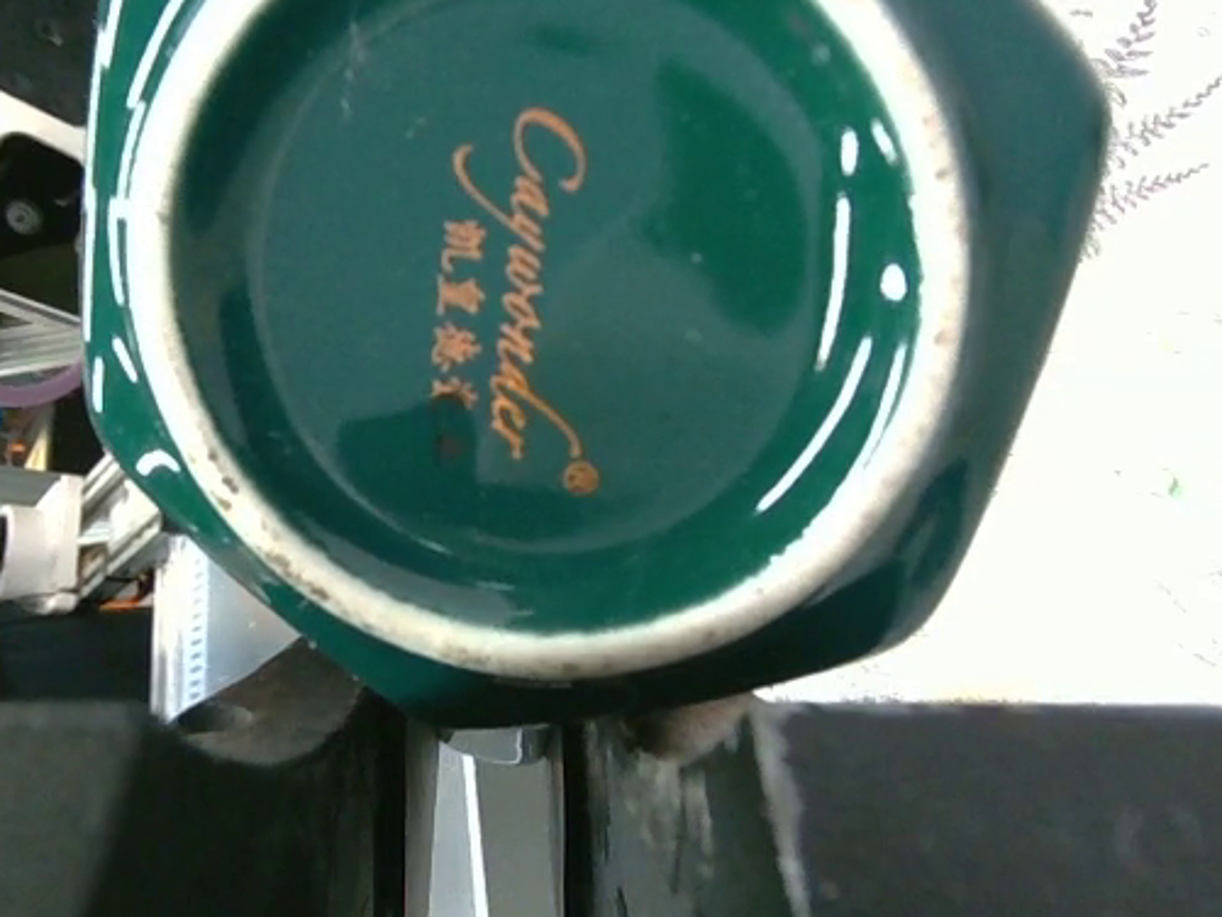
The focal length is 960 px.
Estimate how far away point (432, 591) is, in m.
0.07
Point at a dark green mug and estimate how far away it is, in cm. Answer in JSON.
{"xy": [591, 208], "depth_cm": 6.8}
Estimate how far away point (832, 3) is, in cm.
6.1
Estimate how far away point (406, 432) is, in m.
0.07
